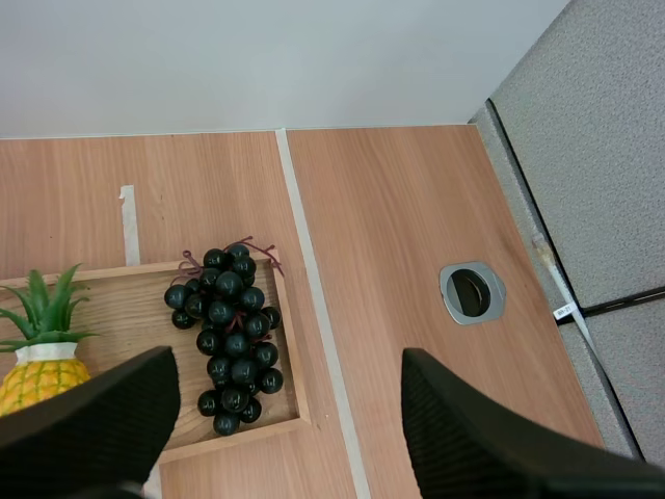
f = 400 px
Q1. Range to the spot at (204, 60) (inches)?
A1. 13.7

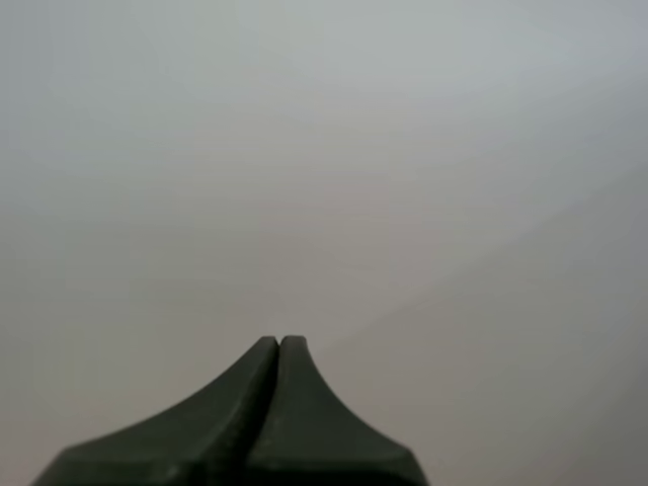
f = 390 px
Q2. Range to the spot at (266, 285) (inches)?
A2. 17.2

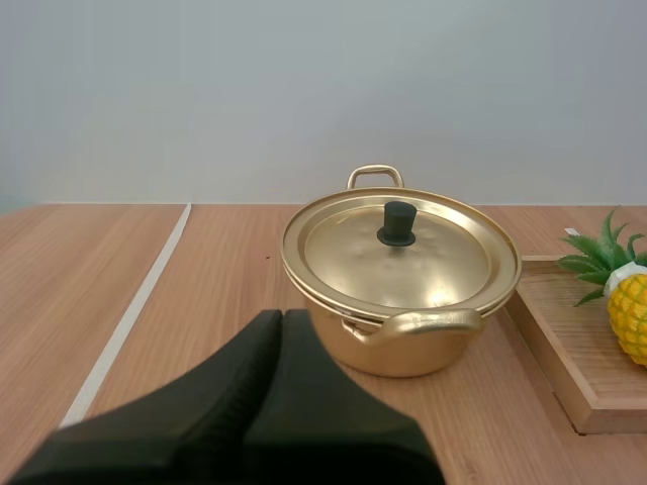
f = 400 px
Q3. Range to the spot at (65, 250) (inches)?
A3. 15.8

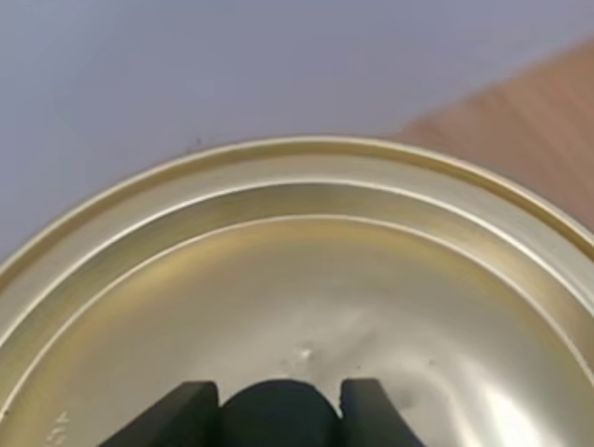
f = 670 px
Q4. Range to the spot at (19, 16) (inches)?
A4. 8.5

